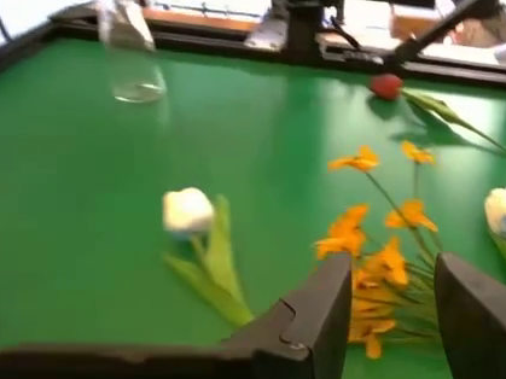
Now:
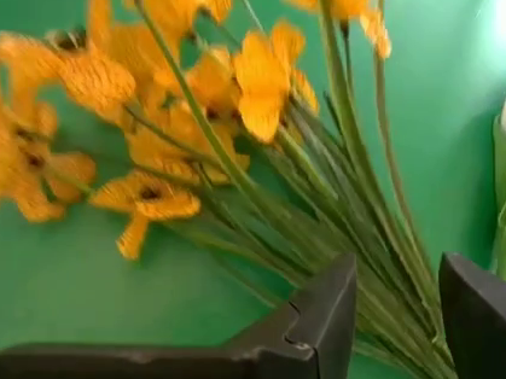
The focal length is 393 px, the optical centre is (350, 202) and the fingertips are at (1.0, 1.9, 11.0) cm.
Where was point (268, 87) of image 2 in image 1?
[395, 267]
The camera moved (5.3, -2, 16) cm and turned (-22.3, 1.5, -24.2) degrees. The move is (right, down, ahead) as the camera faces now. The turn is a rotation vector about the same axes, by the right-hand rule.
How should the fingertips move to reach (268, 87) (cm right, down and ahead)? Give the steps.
Same point in image 1: (395, 267)
Lens distortion: small
Corrected for the turn = (395, 267) rotated by (22.3, -1.5, 24.2) degrees = (387, 127)
Shift in x = 387 - 268 = 119 px
Pixels from centre = 387 - 350 = 37 px
Depth = (focal length * move right - pixels from centre * move ahead) / shift = (393 * 5.3 - 37 * 16) / 119 = (2082.9 - 592) / 119 = 1490.9 / 119 = 12.5 cm
Right of the camera = (x - centre x) * depth / focal length = (268 - 350) * 12.5 / 393 = -2.6 cm
Down from the camera = (y - centre y) * depth / focal length = (87 - 202) * 12.5 / 393 = -3.7 cm
Offset = (right, down, depth) - fingertips = (-2.6, -3.7, 12.5) - (1.0, 1.9, 11.0) = (-3.6, -5.6, 1.5) cm
Is that point where the fingertips would close? no
